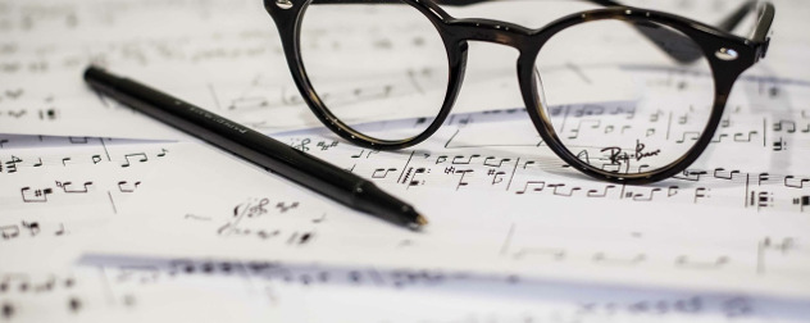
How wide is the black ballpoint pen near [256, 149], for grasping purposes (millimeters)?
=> Just about 8 millimeters.
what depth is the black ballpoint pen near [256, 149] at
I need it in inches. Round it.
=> Close to 15 inches.
